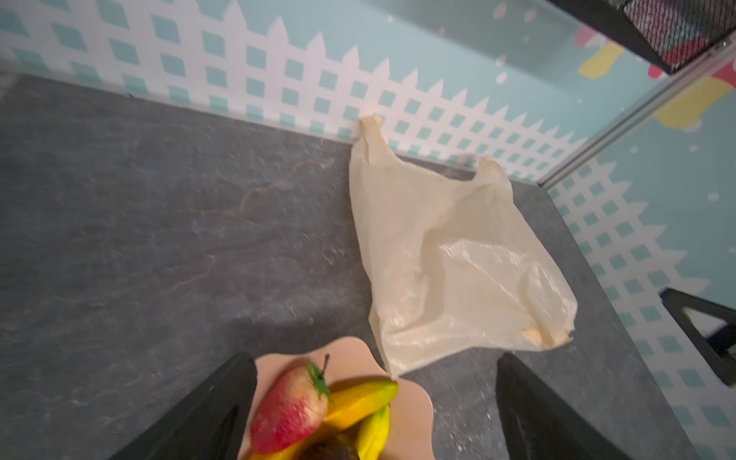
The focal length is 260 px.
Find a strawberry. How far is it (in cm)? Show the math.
Pixel: (288, 411)
Endpoints: (265, 394), (317, 429)
Size in pixels = sqrt((317 - 265)**2 + (429 - 394)**2) = 63 px
True size ~ 5.4 cm
Distance from the camera = focal length * true size / size in pixels = 260 * 5.4 / 63 = 22.3 cm
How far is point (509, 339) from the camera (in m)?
0.358
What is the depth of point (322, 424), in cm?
24.5
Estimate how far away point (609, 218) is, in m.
0.671
